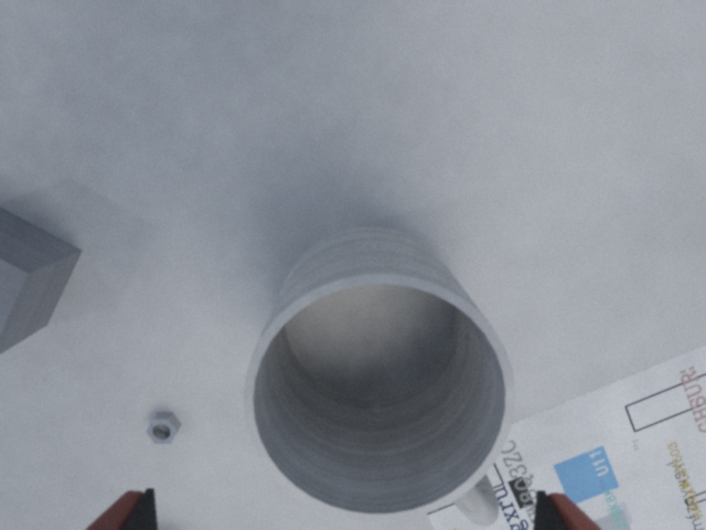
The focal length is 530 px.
Question: What's the depth of the nut at pixel (160, 434) in this frame? (in centimetres)
Answer: 25.1 centimeters.

Question: What's the depth of the point at (211, 473) in this frame? (in centimetres)
Answer: 25.9 centimeters.

Question: What's the depth of the point at (186, 368) in this frame? (in centimetres)
Answer: 24.6 centimeters.

Question: What's the depth of the point at (206, 186) in this frame? (in centimetres)
Answer: 22.6 centimeters.

Question: What's the depth of the point at (224, 126) in this frame? (in centimetres)
Answer: 22.1 centimeters.

